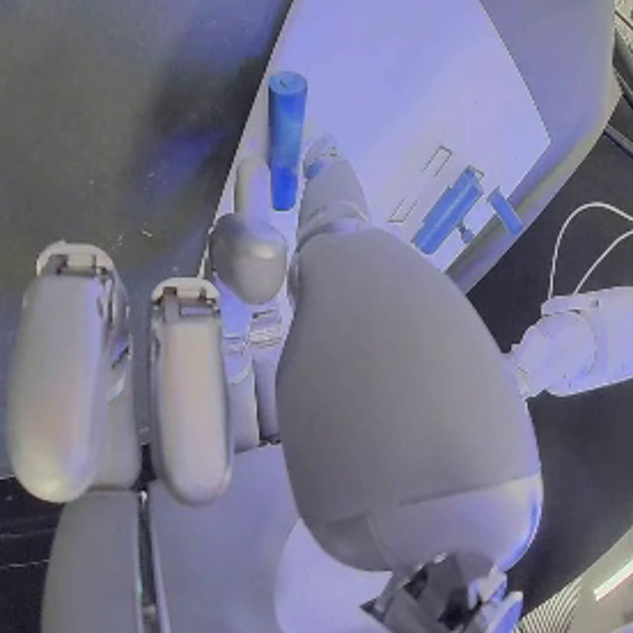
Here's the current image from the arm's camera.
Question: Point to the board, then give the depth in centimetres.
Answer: 423,53, 12.2cm

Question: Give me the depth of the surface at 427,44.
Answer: Approximately 11.9cm.

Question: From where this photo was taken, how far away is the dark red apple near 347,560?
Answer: I can't answer that: there isn't a dark red apple in the photo.

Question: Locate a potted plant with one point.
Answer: The camera can't see the potted plant from here.

